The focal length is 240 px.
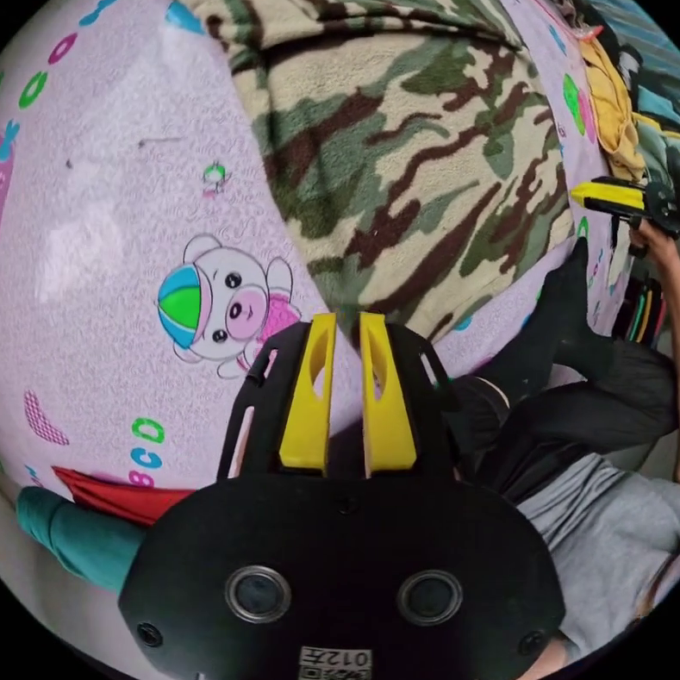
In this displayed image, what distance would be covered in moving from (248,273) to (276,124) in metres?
0.123

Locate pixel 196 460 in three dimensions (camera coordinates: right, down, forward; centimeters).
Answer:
(-19.4, 16.8, 27.7)

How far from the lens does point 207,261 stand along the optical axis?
175mm

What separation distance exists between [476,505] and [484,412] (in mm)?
294

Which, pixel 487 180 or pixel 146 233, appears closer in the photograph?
pixel 146 233

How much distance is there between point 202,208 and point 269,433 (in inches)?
6.97

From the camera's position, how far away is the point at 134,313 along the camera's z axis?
17.0 cm

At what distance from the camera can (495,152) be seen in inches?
7.85

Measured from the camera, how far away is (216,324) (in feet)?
0.666

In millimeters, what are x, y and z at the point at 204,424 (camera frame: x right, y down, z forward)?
(-159, 102, 252)

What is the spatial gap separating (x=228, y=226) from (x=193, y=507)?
0.616 ft

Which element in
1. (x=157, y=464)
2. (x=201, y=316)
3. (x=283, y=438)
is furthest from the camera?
(x=157, y=464)

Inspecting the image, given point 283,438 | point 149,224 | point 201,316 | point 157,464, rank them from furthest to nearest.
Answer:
point 157,464, point 201,316, point 149,224, point 283,438

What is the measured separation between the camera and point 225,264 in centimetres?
18.2

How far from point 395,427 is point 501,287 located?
0.316 metres

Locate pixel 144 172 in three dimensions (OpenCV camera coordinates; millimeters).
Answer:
(-155, -127, 122)

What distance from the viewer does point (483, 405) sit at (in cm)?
29.1

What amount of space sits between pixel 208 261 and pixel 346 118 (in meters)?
0.166

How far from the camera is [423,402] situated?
0.080m

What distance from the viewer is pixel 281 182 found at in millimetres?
156

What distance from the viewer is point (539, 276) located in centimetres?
33.2

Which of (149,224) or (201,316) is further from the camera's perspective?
(201,316)

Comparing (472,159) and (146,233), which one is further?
(472,159)
